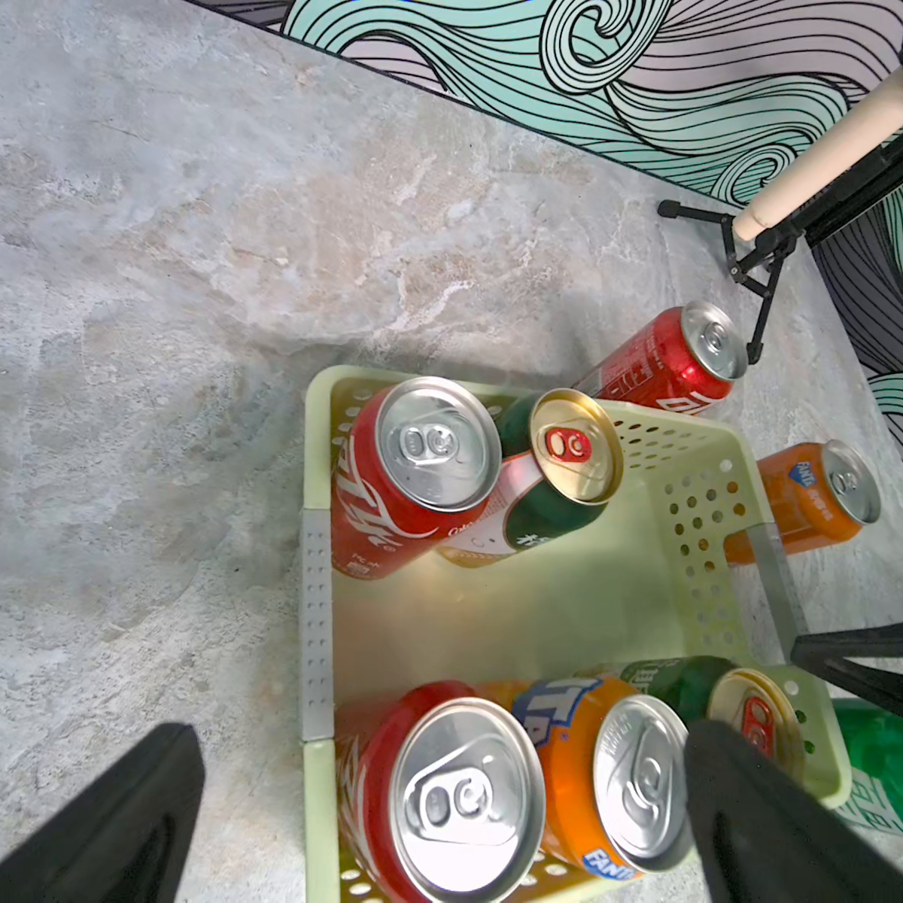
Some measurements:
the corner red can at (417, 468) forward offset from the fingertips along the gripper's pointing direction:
11cm.
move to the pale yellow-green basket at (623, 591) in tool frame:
Right: 13cm / down: 15cm / forward: 22cm.
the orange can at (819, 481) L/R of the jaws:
Right.
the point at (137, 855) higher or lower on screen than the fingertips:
Lower.
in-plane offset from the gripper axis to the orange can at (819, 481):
Right: 24cm / down: 6cm.
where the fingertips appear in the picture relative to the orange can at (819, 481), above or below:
Below.
